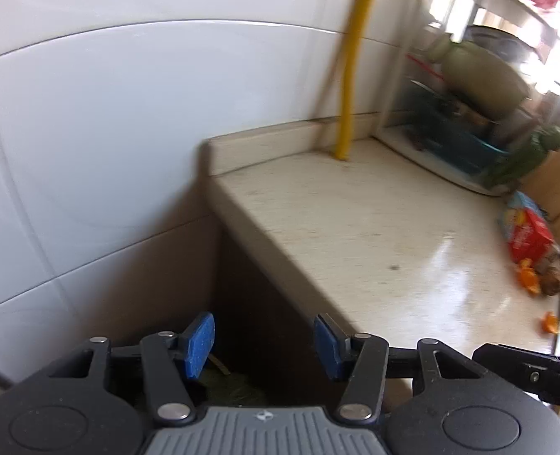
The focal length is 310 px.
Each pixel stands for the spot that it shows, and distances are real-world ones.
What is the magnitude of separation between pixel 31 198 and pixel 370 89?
1.547ft

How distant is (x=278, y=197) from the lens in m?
0.33

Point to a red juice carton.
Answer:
(523,227)

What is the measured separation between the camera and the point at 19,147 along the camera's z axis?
0.17 meters

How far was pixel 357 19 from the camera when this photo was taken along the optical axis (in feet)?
1.02

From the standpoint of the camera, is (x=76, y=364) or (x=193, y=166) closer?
(x=76, y=364)

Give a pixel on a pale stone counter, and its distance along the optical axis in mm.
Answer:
[366, 225], 331 mm

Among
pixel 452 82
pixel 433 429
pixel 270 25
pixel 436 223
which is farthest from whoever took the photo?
pixel 452 82

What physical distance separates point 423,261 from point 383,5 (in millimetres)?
342

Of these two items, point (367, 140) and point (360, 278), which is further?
point (367, 140)

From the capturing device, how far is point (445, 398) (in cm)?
5.8

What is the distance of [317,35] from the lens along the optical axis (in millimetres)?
307

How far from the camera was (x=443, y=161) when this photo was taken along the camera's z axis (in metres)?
0.49

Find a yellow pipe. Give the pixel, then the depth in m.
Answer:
[350,63], 0.347 m

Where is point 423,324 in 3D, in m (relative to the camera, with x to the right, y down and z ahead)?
(0.133, 0.086, 0.252)

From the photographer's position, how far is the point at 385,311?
25.3cm

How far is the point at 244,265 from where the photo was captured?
0.41 m

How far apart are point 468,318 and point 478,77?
1.234ft

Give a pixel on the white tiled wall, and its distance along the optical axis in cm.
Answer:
(94, 134), 22.0 cm

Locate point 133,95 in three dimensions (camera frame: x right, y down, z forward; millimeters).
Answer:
(-122, -114, 224)

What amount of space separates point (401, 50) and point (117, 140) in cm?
42.1
